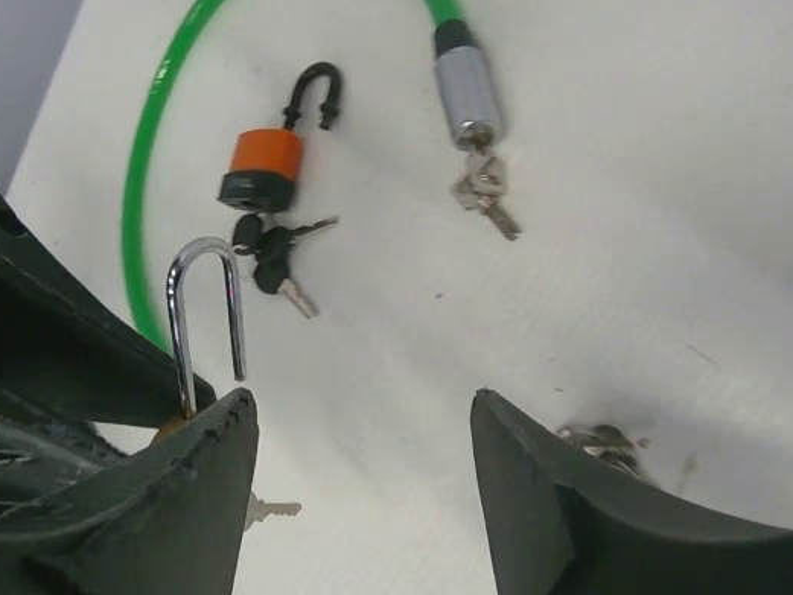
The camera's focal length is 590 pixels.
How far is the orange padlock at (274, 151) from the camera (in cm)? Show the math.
Physical size ≈ 9.0 cm
Edge pixels: (244, 208), (321, 63)
Apparent size = √((321 − 244)² + (208 − 63)²) = 164 px
Depth = focal length × physical size / apparent size = 590 × 9.0 / 164 = 32.4 cm
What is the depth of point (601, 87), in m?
0.23
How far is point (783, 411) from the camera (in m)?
0.18
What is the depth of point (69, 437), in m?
0.14
